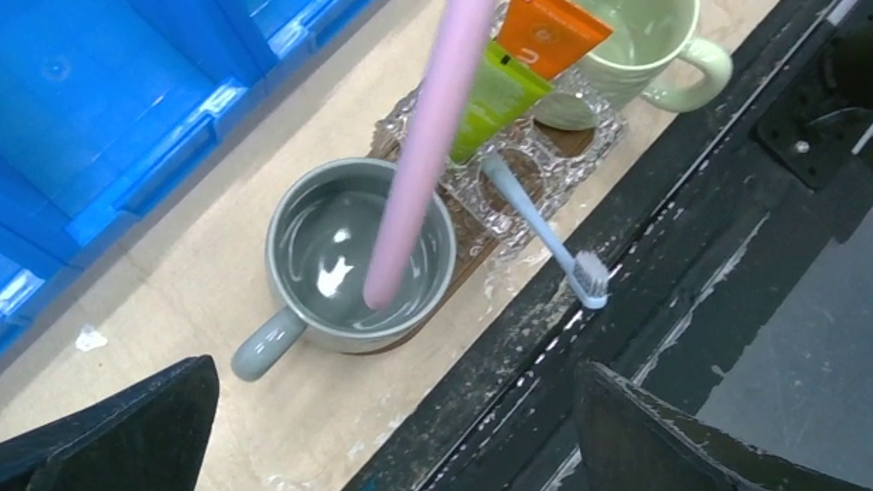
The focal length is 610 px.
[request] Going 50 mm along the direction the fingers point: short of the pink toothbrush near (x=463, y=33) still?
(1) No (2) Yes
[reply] 1
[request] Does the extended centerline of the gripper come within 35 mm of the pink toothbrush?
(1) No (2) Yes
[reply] 1
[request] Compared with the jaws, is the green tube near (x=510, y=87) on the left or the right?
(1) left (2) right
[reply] 2
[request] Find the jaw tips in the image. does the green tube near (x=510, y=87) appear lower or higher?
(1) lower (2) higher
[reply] 2
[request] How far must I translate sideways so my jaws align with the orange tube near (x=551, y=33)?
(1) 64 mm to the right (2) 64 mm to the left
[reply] 1
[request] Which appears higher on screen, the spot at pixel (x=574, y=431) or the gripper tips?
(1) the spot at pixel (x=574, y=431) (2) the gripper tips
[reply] 2
